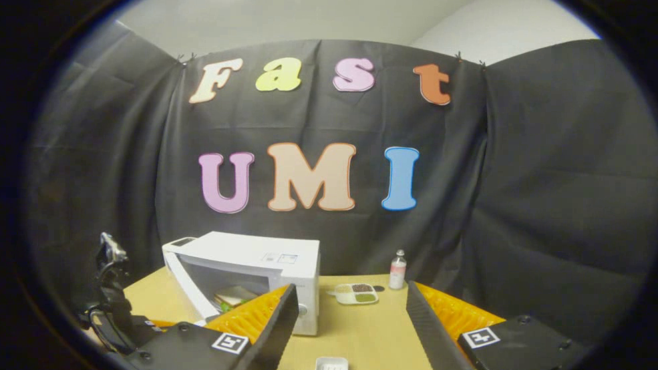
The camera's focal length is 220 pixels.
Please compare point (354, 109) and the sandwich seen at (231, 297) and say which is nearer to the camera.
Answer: sandwich seen at (231, 297)
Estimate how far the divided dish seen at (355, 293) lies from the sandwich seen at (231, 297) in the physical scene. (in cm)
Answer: 45.2
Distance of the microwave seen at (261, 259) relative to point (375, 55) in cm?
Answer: 111.6
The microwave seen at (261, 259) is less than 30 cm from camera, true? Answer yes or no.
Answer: no
